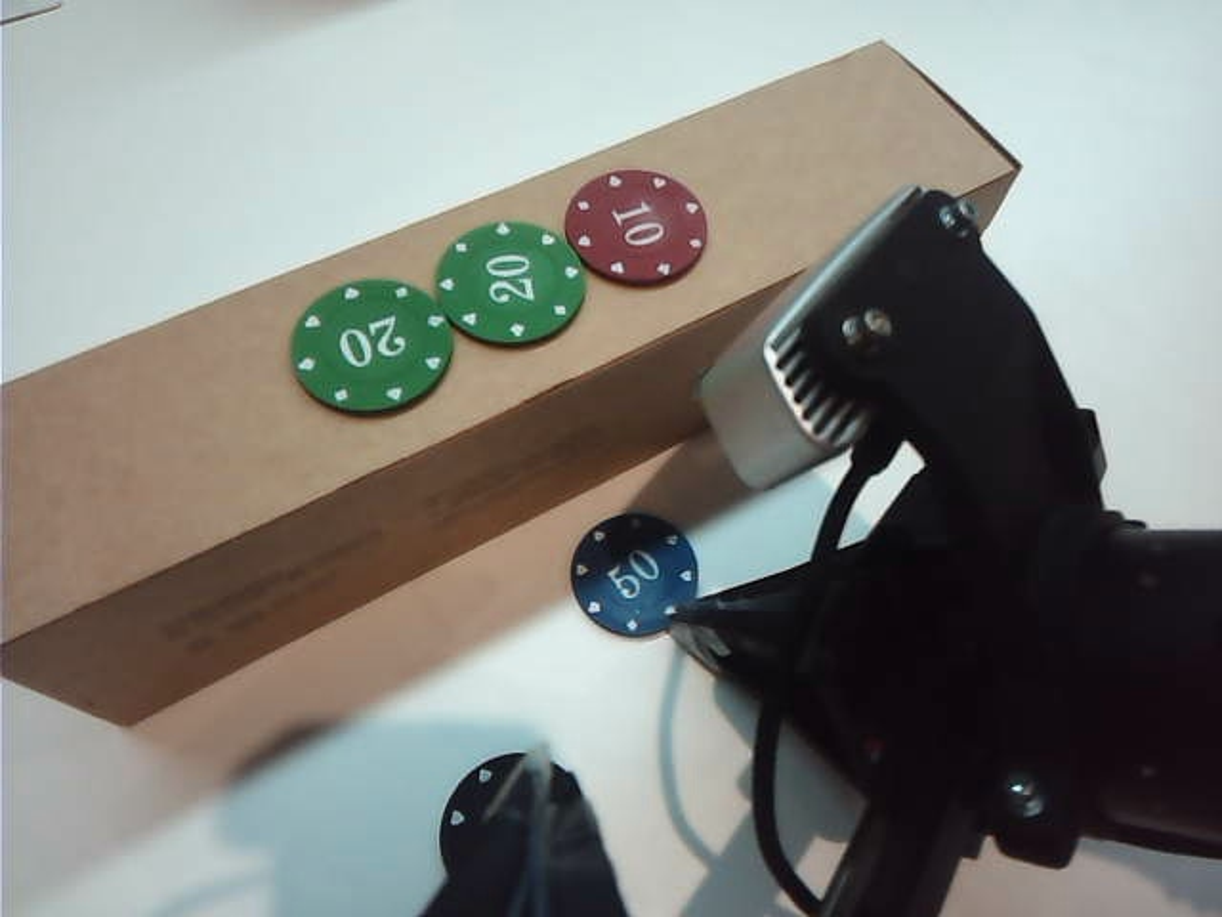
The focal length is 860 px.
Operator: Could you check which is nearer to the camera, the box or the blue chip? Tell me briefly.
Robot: The box, it seems.
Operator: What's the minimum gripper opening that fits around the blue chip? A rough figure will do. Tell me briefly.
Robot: Close to 4 cm.
